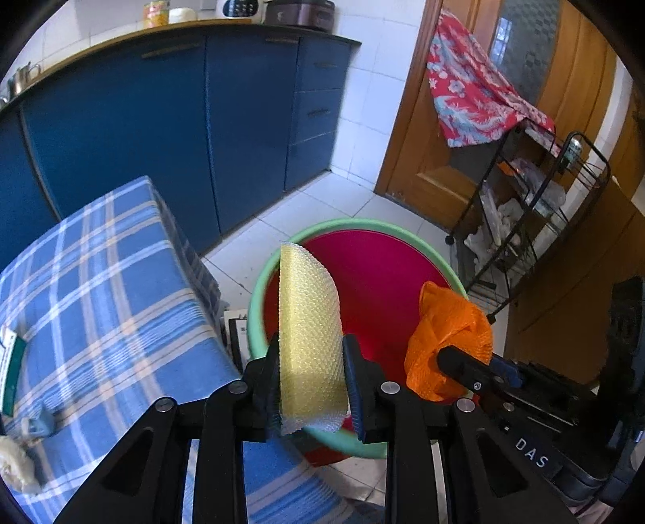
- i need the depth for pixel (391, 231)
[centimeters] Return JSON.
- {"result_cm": 28.6}
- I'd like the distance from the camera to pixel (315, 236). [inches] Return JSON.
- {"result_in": 10.5}
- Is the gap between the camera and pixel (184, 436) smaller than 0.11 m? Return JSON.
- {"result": true}
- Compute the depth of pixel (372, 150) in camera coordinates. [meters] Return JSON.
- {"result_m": 1.140}
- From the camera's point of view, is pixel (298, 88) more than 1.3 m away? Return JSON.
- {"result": false}
